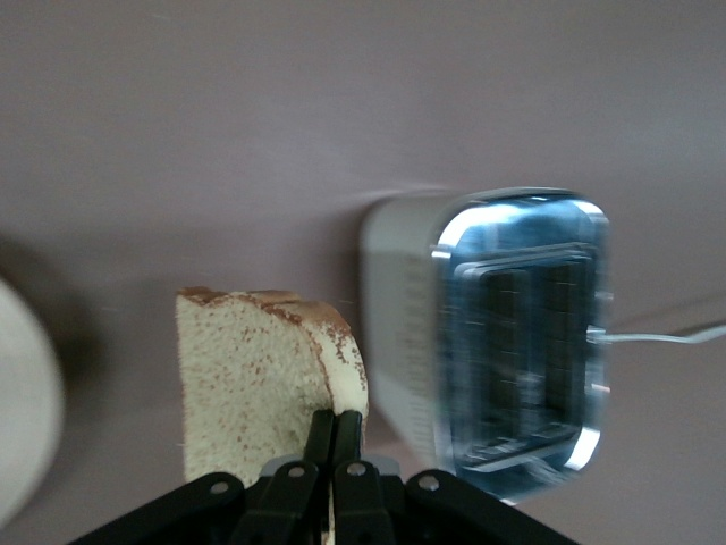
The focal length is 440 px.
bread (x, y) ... (255, 375)
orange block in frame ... no
